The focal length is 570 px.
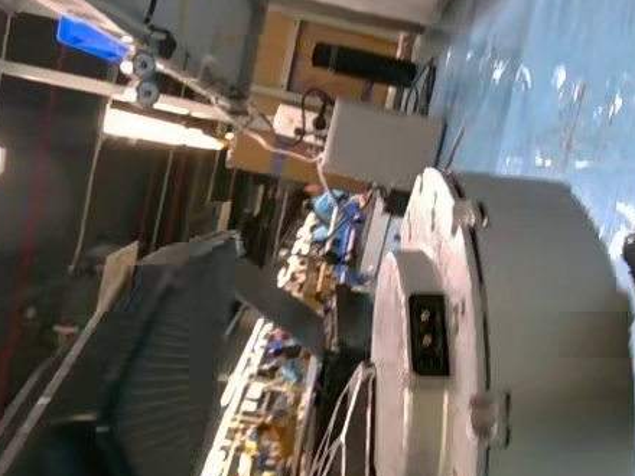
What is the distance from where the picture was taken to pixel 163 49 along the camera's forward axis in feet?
2.140

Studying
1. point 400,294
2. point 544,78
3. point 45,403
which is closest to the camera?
point 45,403

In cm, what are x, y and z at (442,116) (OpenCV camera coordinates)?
(20.3, -19.7, 89.7)

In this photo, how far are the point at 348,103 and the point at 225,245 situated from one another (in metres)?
0.730

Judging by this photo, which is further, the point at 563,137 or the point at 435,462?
the point at 563,137

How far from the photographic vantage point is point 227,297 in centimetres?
9.8

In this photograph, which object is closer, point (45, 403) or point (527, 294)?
point (45, 403)

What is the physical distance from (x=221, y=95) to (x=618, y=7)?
744 mm

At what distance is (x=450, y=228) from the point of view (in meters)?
0.104

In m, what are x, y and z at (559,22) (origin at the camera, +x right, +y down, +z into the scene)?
(0.194, -0.173, 0.430)

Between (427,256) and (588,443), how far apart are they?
0.047m

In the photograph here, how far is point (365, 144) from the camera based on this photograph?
809 mm

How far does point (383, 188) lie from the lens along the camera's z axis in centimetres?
86.9

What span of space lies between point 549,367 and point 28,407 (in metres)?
0.070

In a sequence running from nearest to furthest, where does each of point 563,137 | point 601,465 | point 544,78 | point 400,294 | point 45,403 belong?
point 45,403 < point 601,465 < point 400,294 < point 563,137 < point 544,78

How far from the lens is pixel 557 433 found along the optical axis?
0.085 meters

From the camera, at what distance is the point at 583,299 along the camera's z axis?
8.9cm

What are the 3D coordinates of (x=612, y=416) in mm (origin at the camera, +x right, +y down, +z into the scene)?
(45, 27, 85)

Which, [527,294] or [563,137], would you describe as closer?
[527,294]

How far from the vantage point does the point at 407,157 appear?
0.813 meters

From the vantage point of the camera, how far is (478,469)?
85mm
